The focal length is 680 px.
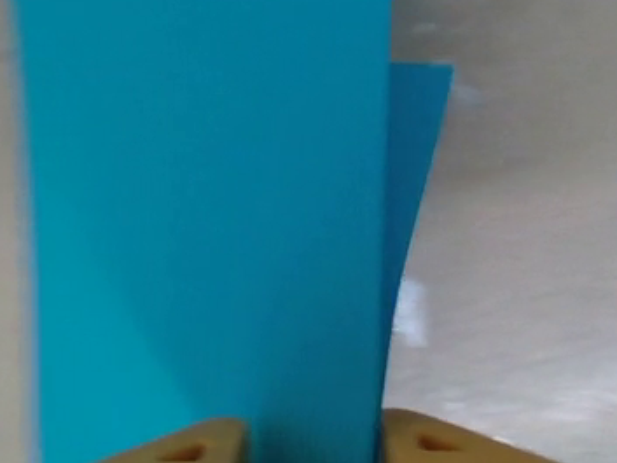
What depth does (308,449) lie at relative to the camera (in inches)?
3.60

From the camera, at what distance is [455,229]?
0.13 meters

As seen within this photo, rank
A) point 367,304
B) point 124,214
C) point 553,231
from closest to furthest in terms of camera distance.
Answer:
point 367,304 → point 124,214 → point 553,231

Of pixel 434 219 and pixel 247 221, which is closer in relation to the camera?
pixel 247 221

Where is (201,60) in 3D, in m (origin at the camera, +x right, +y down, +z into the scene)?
(-0.016, -0.025, 0.098)

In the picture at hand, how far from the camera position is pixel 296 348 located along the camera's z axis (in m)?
0.09

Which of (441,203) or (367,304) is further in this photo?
(441,203)

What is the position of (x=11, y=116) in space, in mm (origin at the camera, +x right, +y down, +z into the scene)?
(-64, -25, 144)

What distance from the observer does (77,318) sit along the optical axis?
0.12 meters

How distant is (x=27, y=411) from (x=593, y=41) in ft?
0.49

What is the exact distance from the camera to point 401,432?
0.08 metres

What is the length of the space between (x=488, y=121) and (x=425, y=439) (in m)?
0.07

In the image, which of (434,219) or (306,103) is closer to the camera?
(306,103)

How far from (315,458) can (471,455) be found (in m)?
0.02

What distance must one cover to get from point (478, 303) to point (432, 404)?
0.03 metres

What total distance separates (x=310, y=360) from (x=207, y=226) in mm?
25

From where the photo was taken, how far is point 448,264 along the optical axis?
136 mm

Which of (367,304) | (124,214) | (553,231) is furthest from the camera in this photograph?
(553,231)

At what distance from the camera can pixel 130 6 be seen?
10.4cm

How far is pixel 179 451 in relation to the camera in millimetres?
82

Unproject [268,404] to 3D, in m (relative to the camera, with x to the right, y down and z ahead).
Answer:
(-0.006, 0.024, 0.095)

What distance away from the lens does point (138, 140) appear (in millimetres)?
107

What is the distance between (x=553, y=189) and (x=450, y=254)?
0.91 inches
